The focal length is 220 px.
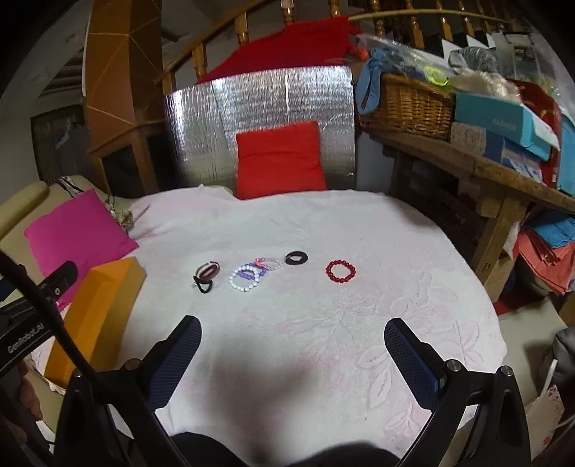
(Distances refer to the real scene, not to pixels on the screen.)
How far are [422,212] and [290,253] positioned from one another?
83.8cm

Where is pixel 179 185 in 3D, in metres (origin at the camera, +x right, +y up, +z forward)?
(-0.672, 0.409, 1.172)

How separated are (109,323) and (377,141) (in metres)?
1.286

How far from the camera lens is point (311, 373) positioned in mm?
279

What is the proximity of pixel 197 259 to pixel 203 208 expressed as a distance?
301 mm

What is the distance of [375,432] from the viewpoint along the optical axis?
0.199 meters

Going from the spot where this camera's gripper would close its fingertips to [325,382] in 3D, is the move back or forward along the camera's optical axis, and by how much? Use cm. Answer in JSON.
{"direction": "forward", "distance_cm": 13.7}

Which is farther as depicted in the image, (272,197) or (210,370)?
(272,197)

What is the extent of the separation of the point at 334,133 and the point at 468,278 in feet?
3.032

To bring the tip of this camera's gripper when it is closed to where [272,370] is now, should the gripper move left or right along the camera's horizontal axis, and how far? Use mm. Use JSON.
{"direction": "left", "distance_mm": 27}

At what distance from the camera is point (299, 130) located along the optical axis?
3.130 feet

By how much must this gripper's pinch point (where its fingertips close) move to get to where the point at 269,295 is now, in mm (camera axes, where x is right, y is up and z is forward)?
(-41, -43, 277)

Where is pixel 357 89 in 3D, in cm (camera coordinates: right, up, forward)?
(22.7, 55.7, 57.2)

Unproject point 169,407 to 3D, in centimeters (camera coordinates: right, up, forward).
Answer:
(-18.8, -23.9, 24.0)

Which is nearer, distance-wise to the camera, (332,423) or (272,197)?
(332,423)

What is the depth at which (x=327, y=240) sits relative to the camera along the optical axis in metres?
0.544

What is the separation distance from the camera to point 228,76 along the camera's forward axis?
0.809 metres

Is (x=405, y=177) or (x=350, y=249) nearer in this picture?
(x=350, y=249)

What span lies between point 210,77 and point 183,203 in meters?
0.710

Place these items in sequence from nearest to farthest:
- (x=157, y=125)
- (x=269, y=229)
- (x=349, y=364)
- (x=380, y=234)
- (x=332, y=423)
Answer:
(x=332, y=423)
(x=349, y=364)
(x=380, y=234)
(x=269, y=229)
(x=157, y=125)

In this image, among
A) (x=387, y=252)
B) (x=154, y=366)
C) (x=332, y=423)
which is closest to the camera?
(x=154, y=366)

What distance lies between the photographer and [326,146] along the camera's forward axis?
1039 mm

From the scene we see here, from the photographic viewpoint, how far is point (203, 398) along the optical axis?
10.00 inches

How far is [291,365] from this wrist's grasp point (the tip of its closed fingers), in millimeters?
205

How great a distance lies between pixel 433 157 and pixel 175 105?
47.88 inches

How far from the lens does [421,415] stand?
0.200 metres

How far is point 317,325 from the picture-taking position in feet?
1.127
